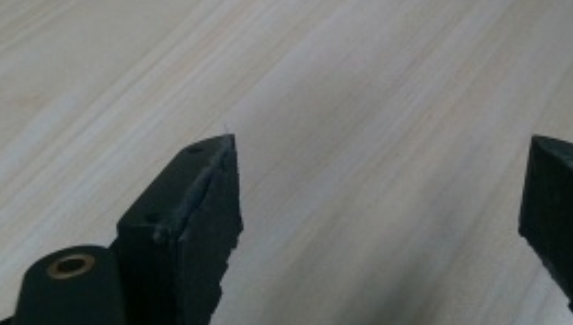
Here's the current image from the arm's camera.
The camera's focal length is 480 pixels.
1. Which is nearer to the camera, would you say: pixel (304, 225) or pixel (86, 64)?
pixel (304, 225)
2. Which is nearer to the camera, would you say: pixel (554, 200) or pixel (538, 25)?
pixel (554, 200)
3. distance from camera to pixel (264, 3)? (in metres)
0.178
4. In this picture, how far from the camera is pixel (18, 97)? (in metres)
0.165
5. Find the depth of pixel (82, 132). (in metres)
0.158
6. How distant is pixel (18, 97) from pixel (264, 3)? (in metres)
0.089
